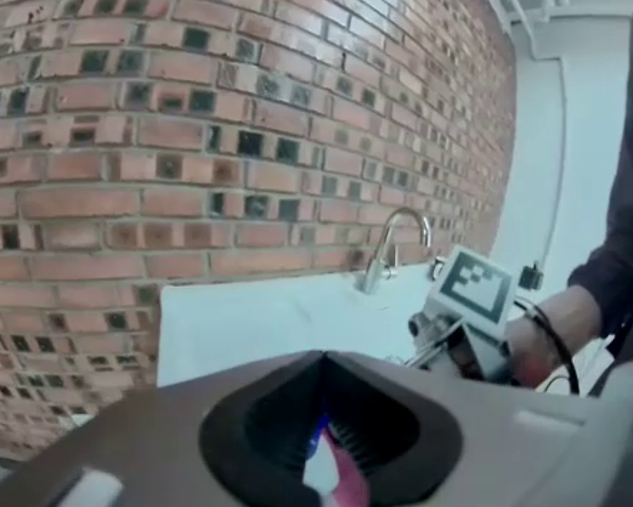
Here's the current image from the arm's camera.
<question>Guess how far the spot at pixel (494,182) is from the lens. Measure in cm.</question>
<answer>109.9 centimetres.</answer>
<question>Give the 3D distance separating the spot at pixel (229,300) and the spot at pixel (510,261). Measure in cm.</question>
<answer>184.9 centimetres.</answer>
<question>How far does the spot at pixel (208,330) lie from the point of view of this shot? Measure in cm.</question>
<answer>35.4 centimetres.</answer>
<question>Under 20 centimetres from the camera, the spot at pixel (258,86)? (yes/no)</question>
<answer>No.</answer>
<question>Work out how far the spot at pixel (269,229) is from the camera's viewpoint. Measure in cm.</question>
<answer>46.2 centimetres.</answer>
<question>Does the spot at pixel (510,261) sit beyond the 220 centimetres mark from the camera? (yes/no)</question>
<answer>No.</answer>
